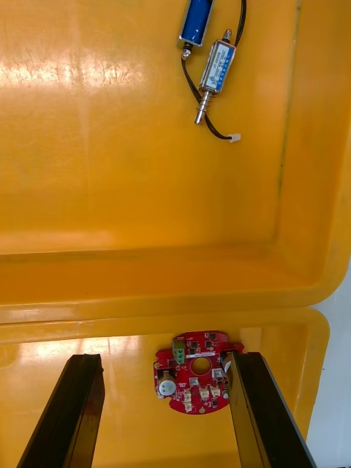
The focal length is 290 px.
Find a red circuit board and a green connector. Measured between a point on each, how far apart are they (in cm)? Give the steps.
Red circuit board: pixel (190, 389), depth ≈ 27.8 cm
Green connector: pixel (178, 346), depth ≈ 26.9 cm
Difference in the image plane ≈ 4.8 cm
Depth difference = 27.8 - 26.9 = 0.9 cm
Distance = √(difference in the image plane² + depth difference²) = √(4.8² + 0.9²) = 4.9 cm
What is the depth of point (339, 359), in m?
0.295
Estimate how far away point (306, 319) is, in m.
0.198
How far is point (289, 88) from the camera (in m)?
0.209
